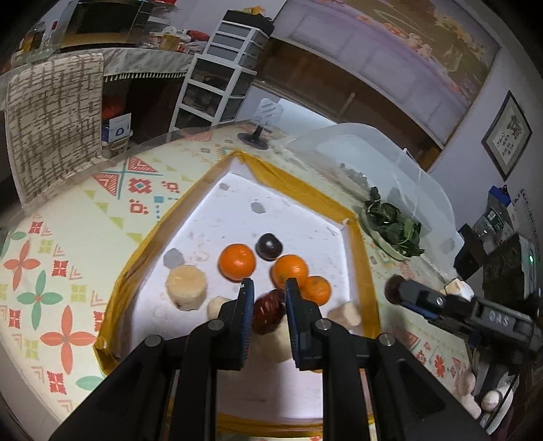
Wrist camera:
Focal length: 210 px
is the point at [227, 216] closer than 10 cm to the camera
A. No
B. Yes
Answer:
A.
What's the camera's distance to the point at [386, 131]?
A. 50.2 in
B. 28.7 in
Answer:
A.
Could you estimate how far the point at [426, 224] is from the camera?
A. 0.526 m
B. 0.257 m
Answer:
A.
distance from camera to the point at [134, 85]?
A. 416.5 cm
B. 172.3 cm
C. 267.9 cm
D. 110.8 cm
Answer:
D.
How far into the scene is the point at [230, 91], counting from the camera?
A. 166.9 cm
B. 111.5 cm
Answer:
B.
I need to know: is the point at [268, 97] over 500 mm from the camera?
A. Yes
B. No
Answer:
A.
